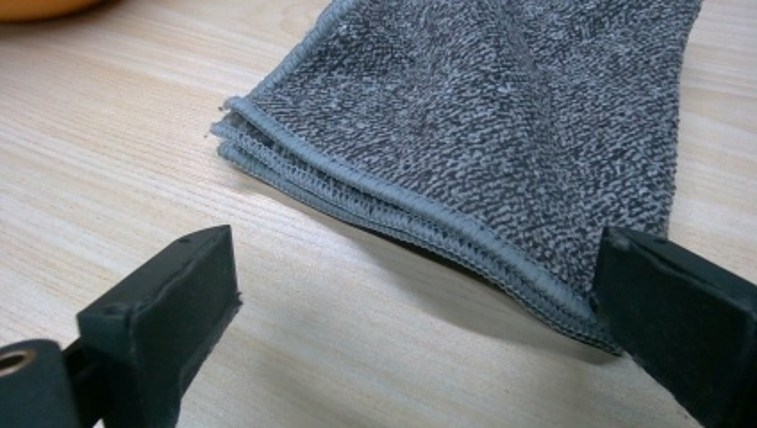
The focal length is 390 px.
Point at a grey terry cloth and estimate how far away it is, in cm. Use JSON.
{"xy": [463, 122], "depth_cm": 11.4}
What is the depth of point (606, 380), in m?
0.099
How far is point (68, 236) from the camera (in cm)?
13.0
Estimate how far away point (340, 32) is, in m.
0.143
